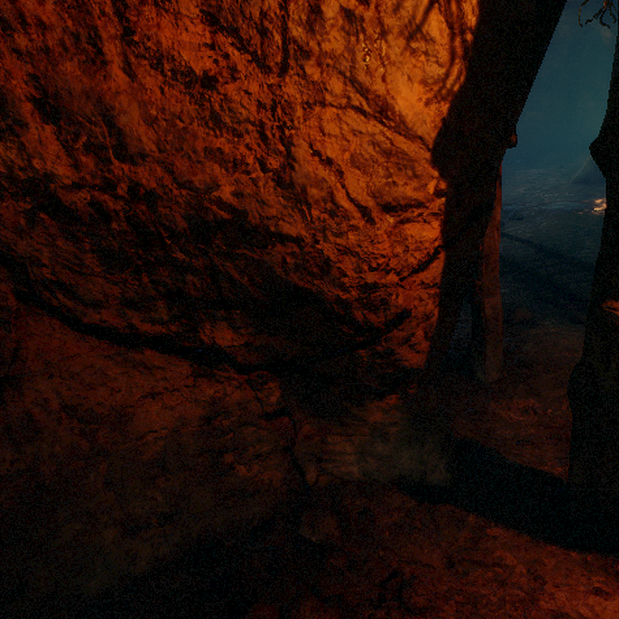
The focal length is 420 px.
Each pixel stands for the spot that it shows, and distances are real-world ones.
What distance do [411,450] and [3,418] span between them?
98.9 inches

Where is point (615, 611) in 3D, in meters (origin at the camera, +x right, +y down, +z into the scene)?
(1.52, 1.51, 2.14)

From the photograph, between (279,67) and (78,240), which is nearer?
(279,67)

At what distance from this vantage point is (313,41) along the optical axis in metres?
1.64

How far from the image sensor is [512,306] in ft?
16.3

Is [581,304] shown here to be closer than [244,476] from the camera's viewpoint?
No

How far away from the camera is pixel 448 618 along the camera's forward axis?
2120 mm

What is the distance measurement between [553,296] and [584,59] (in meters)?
21.0

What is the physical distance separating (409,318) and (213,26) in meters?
1.65

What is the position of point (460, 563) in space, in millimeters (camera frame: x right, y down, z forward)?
(881, 1490, 2477)

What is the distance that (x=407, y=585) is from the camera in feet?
7.41

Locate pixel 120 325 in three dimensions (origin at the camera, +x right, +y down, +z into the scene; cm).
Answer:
(-100, 8, 215)

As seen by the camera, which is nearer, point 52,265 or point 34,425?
point 52,265

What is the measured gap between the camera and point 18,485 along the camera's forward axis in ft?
6.94

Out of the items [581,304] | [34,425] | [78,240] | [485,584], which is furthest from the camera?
[581,304]

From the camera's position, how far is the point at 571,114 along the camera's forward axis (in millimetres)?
21085

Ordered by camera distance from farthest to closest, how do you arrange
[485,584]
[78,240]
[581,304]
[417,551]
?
[581,304] > [417,551] > [485,584] > [78,240]

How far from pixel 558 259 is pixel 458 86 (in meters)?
5.71

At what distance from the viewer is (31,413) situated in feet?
6.97

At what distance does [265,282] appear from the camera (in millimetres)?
2087

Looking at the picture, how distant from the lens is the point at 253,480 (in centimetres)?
278

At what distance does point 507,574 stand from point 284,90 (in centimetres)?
276

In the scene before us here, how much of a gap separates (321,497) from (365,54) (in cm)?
278
